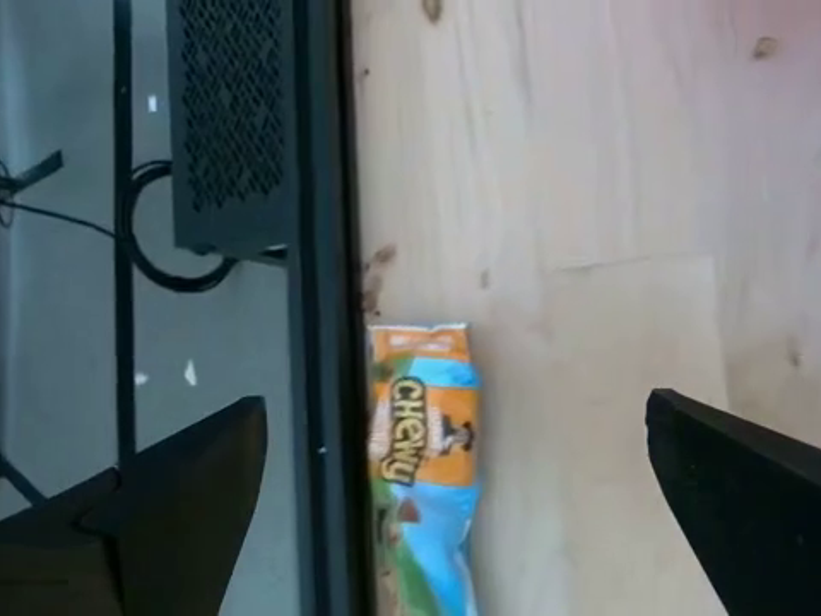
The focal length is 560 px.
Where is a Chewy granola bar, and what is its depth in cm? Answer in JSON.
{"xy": [423, 462], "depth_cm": 16.4}
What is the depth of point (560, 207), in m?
0.169
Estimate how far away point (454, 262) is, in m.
0.183
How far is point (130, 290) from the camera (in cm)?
143.4
